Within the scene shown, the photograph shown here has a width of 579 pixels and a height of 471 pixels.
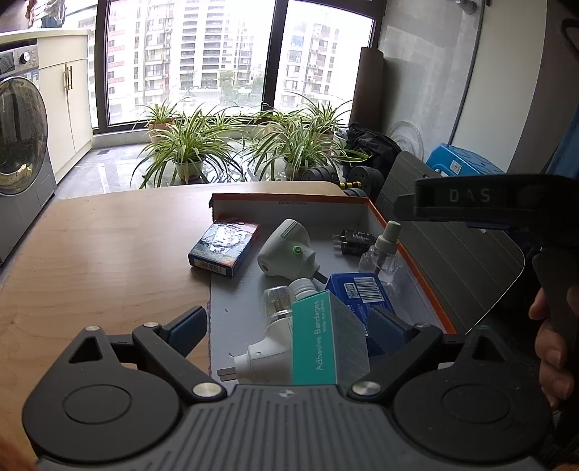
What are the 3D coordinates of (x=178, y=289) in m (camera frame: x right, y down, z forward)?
(-0.121, 0.046, 0.277)

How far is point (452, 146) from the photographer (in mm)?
735

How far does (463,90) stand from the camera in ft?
2.96

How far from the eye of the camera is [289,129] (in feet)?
3.96

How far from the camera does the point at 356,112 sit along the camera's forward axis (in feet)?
4.97

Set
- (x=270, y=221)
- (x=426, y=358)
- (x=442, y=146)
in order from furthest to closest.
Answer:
(x=442, y=146) → (x=270, y=221) → (x=426, y=358)

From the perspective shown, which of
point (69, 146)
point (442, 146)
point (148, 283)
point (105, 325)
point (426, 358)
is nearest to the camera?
point (426, 358)

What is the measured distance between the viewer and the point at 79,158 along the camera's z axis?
1263mm

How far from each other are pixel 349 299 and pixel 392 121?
1.60m

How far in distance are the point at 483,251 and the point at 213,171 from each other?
3.630 ft

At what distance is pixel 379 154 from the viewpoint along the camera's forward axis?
3.999ft

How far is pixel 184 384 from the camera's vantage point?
0.197 ft

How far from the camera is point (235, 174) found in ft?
3.88

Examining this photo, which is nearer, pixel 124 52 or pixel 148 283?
pixel 148 283

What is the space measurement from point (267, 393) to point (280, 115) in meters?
1.68

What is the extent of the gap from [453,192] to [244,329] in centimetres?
21.5

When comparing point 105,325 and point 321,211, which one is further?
point 321,211

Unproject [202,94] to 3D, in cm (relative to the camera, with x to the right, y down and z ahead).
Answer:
(-57.5, -102.7, 153.1)

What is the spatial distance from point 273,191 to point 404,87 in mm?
1421

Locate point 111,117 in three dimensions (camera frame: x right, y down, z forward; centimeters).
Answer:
(-125.1, -91.9, 144.1)

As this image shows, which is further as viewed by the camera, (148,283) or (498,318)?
(498,318)

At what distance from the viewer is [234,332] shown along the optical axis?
247 millimetres

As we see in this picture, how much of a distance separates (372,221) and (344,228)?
0.141 feet
